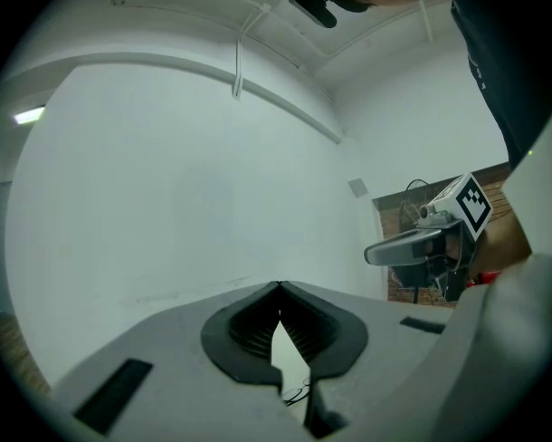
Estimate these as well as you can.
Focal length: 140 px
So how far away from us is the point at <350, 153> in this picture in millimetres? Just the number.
1362
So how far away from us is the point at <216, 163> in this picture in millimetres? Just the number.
512
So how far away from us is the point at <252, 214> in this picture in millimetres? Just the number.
584
